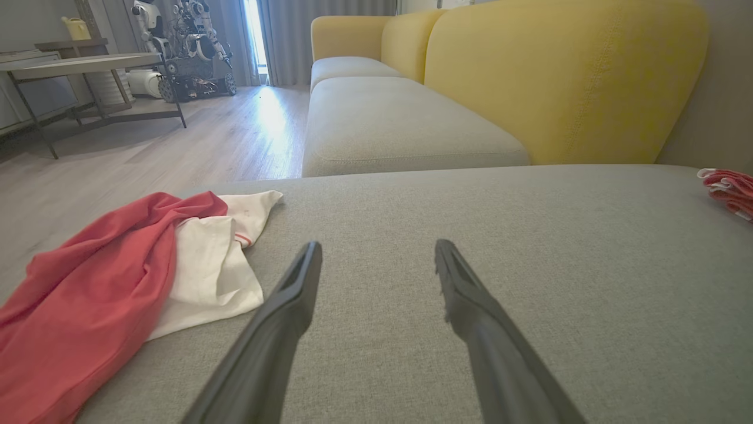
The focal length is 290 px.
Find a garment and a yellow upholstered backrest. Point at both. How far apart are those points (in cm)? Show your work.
Garment: pixel (215, 293), depth ≈ 22.9 cm
Yellow upholstered backrest: pixel (573, 69), depth ≈ 61.6 cm
Gap in the image plane ≈ 69.0 cm
Depth gap = 61.6 − 22.9 = 38.7 cm
Distance = √(gap in the image plane² + depth gap²) = √(69.0² + 38.7²) = 79.1 cm
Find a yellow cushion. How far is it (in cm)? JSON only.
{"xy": [409, 27], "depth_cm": 173.5}
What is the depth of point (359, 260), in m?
0.289
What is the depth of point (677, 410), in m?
0.184
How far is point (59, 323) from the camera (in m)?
0.184
